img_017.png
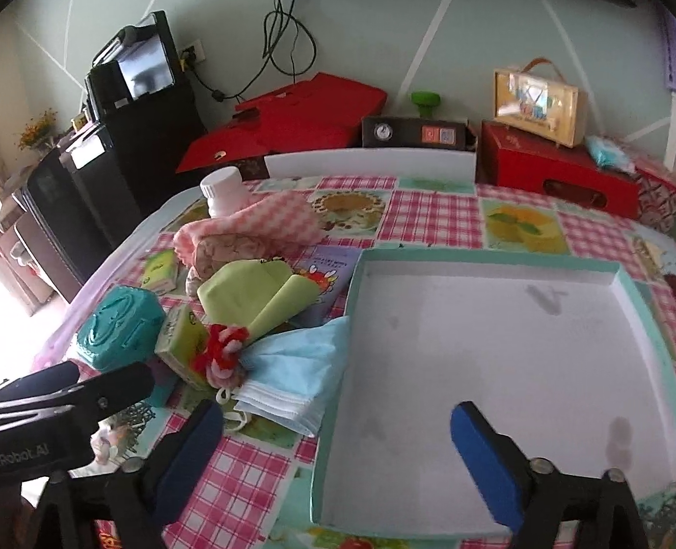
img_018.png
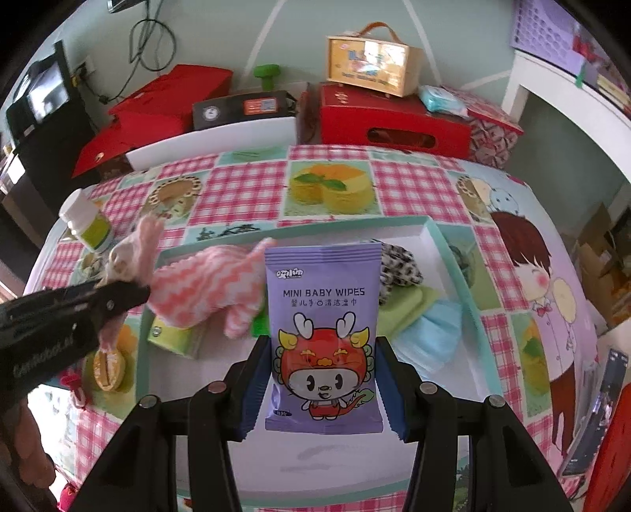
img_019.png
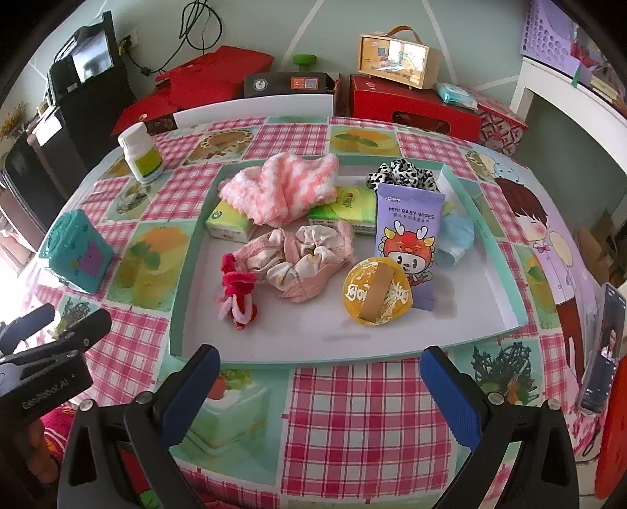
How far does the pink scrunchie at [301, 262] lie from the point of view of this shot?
18.0cm

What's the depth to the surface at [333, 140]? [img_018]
40.3cm

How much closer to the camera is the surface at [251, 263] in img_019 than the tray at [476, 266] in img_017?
8.3cm

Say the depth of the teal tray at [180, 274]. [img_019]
17.3cm

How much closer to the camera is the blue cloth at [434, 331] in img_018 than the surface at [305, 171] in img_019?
3.3cm

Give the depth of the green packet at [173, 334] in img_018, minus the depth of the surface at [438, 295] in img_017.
-8.8cm

